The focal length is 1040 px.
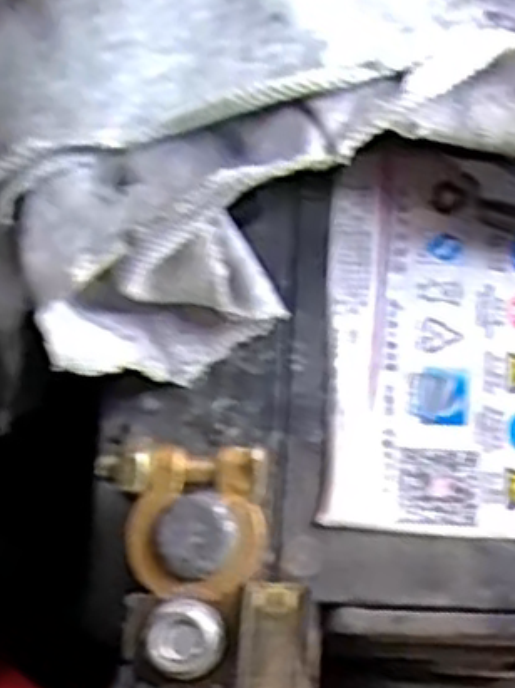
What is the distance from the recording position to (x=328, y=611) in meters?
0.23

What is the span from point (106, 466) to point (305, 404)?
0.05 m

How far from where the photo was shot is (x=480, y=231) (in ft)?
0.81

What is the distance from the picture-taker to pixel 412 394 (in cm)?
23.9

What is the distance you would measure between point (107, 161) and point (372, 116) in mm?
57

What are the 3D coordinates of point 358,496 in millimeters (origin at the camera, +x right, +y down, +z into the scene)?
(23, 34, 233)

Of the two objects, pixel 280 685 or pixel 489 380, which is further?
pixel 489 380

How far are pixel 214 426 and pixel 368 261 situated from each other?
5.3 centimetres

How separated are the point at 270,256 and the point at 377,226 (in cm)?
2.7

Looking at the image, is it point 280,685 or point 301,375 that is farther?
point 301,375

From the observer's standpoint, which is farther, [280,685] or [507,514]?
[507,514]

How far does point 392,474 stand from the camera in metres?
0.23

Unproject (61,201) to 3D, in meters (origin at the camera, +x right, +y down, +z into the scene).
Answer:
(-0.042, -0.030, 0.230)

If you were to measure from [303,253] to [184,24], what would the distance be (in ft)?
0.19

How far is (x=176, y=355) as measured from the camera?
0.789ft

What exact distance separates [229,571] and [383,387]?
0.06 meters

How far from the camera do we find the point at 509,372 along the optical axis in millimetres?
238

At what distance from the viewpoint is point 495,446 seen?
0.23 meters

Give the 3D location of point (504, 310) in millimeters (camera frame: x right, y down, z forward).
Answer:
(58, -8, 242)

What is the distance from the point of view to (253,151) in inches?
8.95

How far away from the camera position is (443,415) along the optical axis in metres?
0.24
